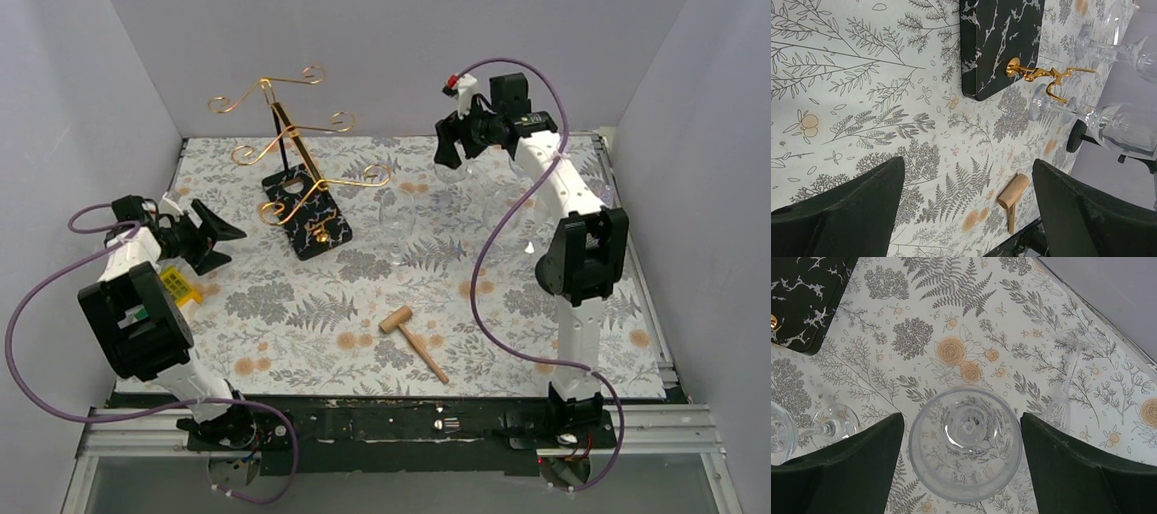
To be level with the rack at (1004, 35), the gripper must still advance 18 cm.
